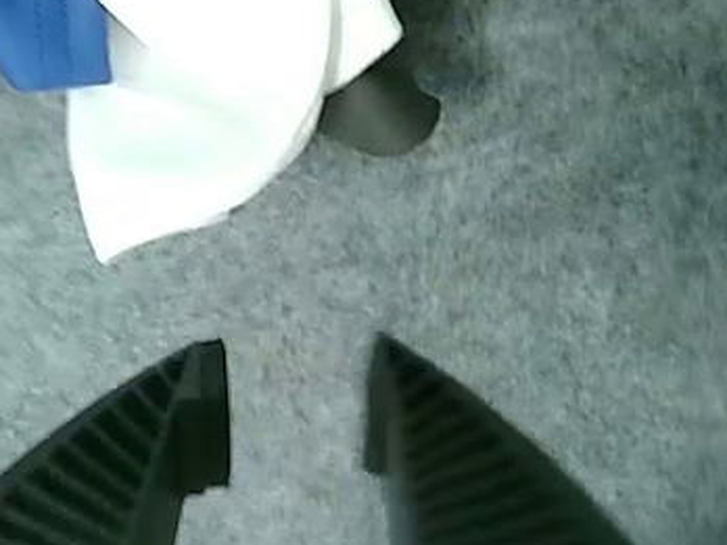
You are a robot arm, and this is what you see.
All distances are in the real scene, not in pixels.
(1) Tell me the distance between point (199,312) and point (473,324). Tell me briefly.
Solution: Between point (199,312) and point (473,324), the distance is 76 millimetres.
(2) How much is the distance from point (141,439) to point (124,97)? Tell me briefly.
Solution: Straight-line distance, point (141,439) to point (124,97): 141 millimetres.
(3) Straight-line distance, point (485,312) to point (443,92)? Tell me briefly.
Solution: The straight-line distance between point (485,312) and point (443,92) is 58 millimetres.
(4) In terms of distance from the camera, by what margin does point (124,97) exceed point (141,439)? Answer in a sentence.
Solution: The distance from the camera to point (124,97) exceeds that to point (141,439) by 122 millimetres.
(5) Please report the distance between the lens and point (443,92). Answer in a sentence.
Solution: From the viewpoint of this photo, point (443,92) is 247 millimetres away.
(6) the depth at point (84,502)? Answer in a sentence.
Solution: Relative to the camera, point (84,502) sits at a depth of 98 millimetres.
